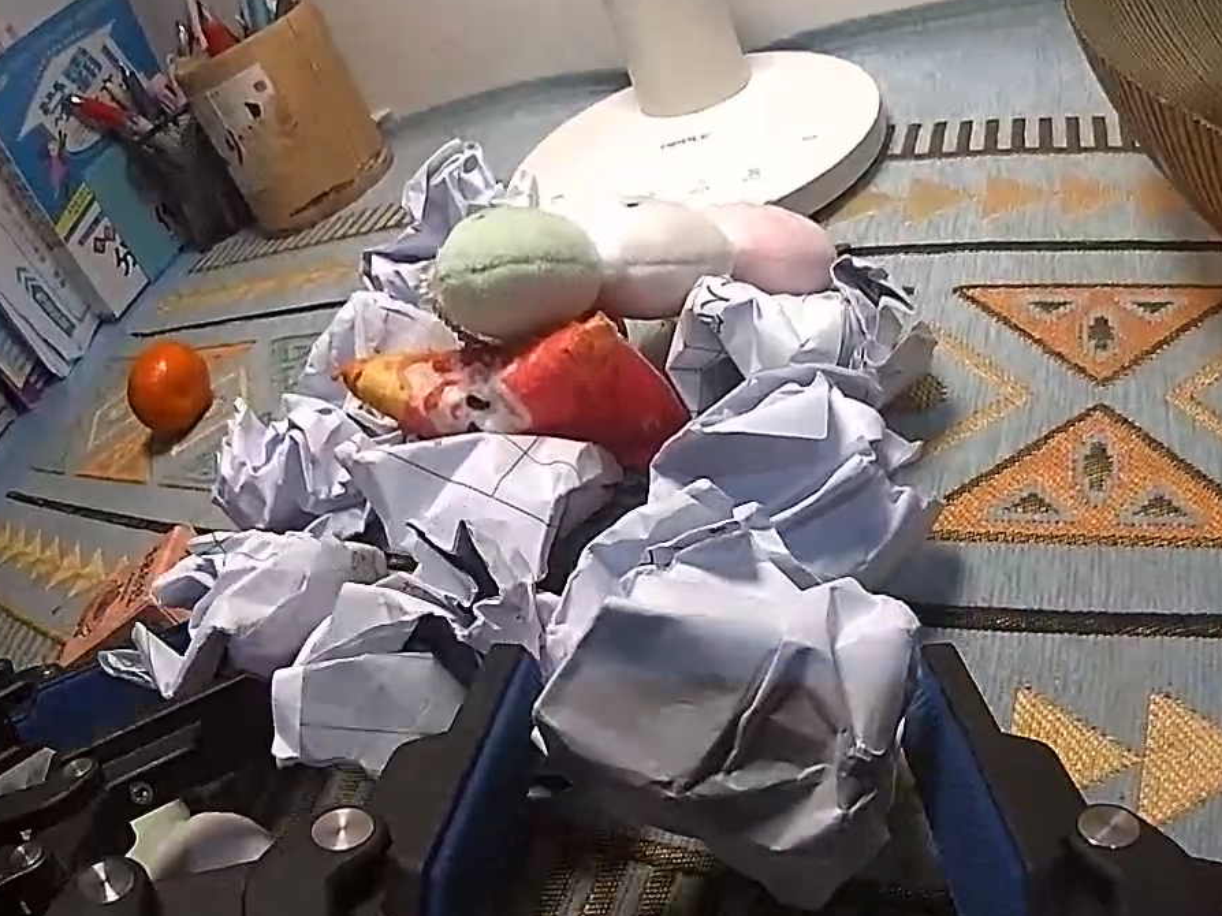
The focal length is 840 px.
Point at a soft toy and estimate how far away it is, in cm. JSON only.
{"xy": [510, 272], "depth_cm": 18.4}
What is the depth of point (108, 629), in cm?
20.6
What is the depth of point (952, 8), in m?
0.342
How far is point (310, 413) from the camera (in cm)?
22.1
